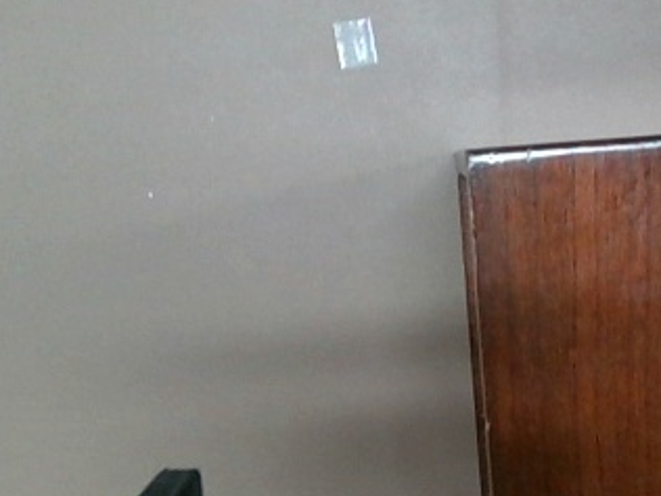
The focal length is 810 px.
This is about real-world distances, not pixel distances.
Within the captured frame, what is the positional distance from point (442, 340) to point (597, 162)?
24.7 cm

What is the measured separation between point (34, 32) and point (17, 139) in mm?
70

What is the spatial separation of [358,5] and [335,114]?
7.1 cm

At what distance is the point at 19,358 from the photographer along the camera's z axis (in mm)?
575

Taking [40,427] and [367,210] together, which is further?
[40,427]

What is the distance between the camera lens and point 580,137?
51.2 cm

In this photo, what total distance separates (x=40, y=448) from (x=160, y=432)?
8.2cm

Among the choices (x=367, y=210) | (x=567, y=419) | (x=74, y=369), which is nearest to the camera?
(x=567, y=419)

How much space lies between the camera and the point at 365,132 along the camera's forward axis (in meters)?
0.529

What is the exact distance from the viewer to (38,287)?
1.863 ft

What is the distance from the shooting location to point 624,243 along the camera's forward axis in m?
0.312

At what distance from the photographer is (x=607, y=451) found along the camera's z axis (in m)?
0.322

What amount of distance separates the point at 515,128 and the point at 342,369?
196 millimetres

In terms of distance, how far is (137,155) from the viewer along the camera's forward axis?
55.0 centimetres

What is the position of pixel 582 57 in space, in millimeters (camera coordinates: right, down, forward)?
(163, -123, 505)

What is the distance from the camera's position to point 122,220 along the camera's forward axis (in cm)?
55.5

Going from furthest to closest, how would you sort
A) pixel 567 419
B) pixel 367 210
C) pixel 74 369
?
pixel 74 369 → pixel 367 210 → pixel 567 419

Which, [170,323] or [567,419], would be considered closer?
[567,419]

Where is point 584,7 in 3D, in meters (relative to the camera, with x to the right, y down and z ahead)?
(0.164, -0.155, 0.502)

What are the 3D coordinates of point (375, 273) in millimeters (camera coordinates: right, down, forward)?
(31, 16, 537)

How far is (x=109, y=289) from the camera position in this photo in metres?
0.562

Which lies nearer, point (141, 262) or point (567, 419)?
point (567, 419)

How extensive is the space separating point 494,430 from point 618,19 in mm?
305
